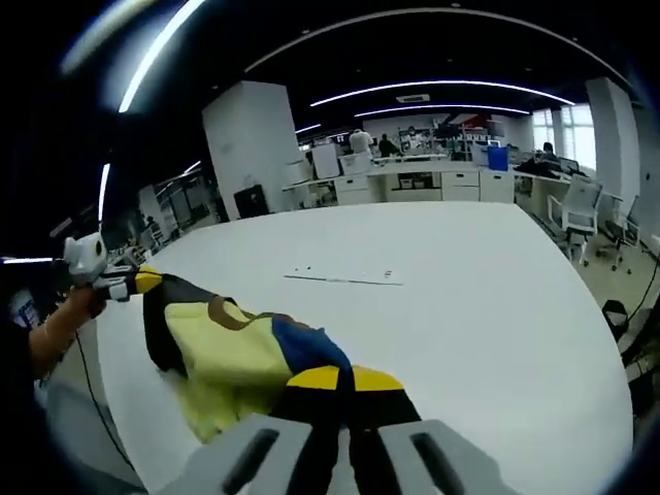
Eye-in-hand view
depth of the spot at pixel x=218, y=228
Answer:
137.5 centimeters.
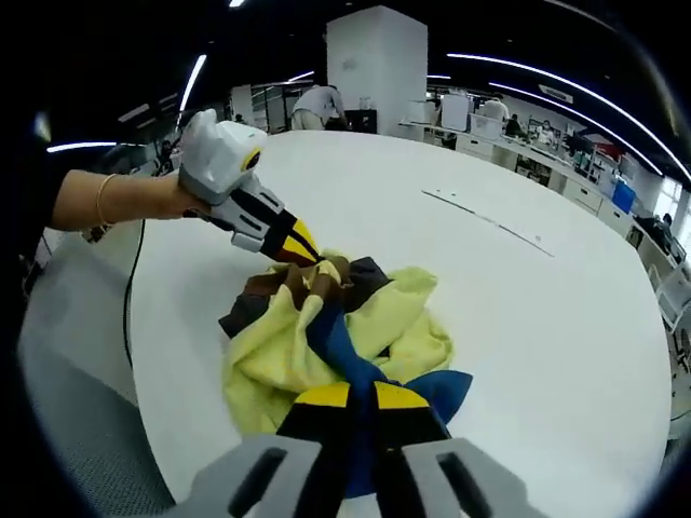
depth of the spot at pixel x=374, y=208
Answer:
38.0 centimeters.
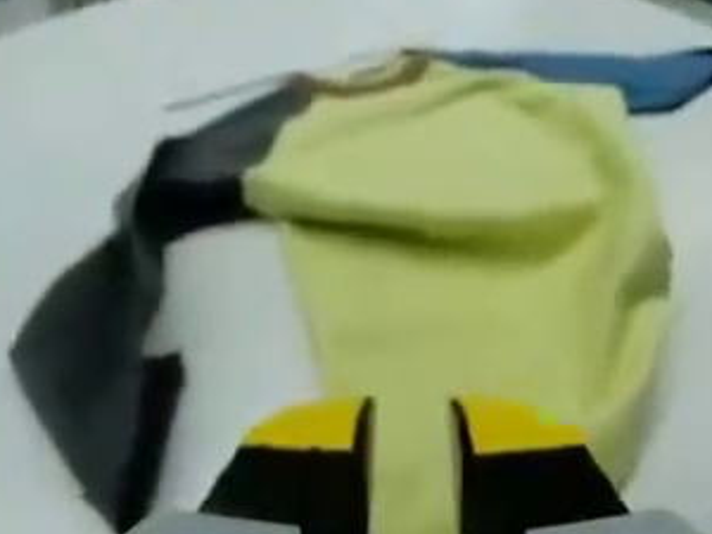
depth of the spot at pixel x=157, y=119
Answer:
39.3 centimeters.
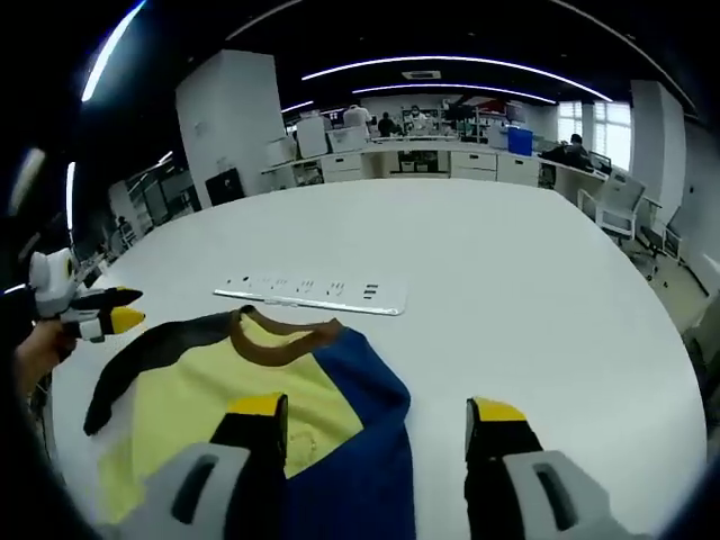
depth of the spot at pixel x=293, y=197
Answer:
71.8 centimeters.
